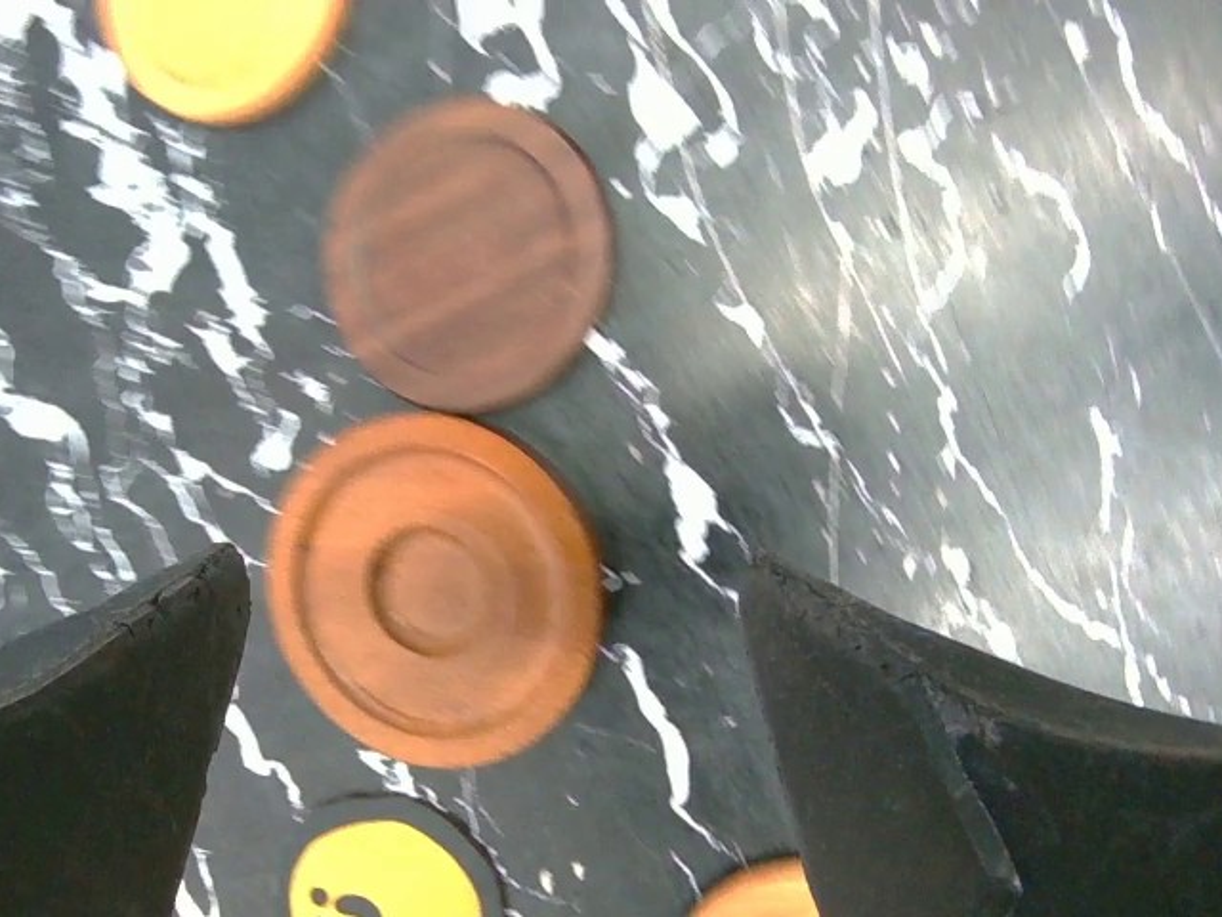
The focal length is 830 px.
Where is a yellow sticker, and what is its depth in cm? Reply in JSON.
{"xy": [390, 870], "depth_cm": 27.5}
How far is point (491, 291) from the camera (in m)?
0.24
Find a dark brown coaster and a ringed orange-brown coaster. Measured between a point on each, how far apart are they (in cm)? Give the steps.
Dark brown coaster: at (470, 253), depth ≈ 24.3 cm
Ringed orange-brown coaster: at (436, 585), depth ≈ 25.3 cm
Gap in the image plane ≈ 10.0 cm
Depth gap = 25.3 - 24.3 = 1.0 cm
Straight-line distance = sqrt(gap in the image plane^2 + depth gap^2) = sqrt(10.0^2 + 1.0^2) = 10.0 cm
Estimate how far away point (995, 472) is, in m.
0.21
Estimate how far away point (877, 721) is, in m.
0.10
